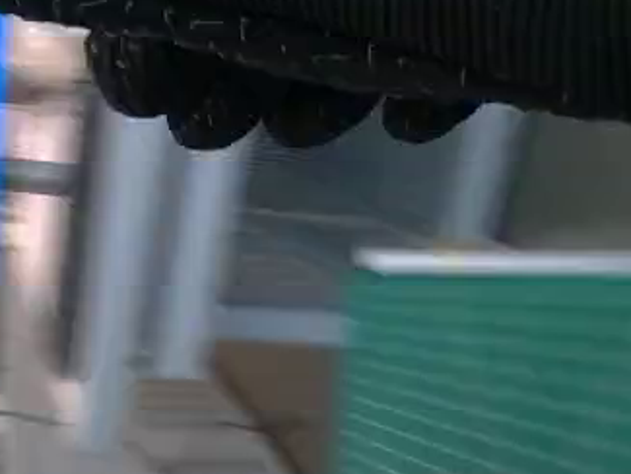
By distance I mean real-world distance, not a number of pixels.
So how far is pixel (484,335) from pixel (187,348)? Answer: About 0.336 m.
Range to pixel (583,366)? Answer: About 0.276 m.
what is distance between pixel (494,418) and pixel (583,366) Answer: About 0.050 m.
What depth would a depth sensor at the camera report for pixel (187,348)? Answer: About 0.611 m.
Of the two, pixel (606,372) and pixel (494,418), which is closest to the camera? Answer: Pixel (606,372).
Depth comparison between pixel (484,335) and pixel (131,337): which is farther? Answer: Pixel (131,337).
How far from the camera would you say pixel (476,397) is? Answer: About 0.324 m.
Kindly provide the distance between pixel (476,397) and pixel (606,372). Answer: About 0.067 m.
